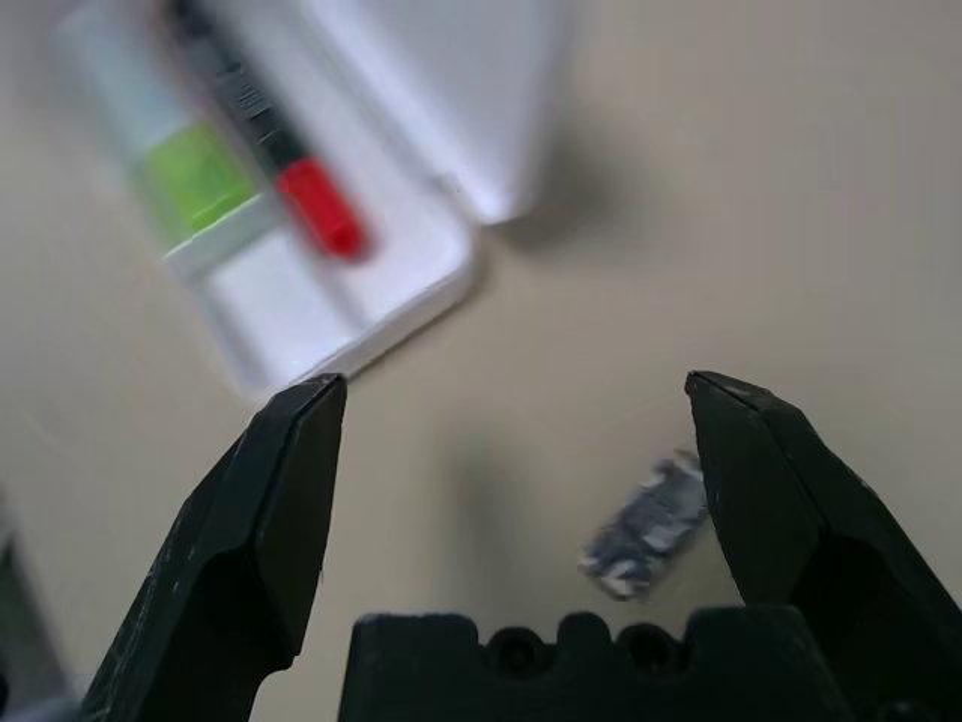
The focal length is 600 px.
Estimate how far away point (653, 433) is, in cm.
17.2
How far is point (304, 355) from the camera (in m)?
0.182
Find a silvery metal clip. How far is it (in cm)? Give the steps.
Pixel: (650, 527)
Edges: (626, 503), (682, 548)
Size in the image = √((682 − 626)² + (548 − 503)²) = 72 px
Actual size ≈ 1.8 cm
Depth = focal length × actual size ÷ size in the image = 600 × 1.8 ÷ 72 = 15.0 cm
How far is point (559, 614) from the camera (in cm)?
16.0
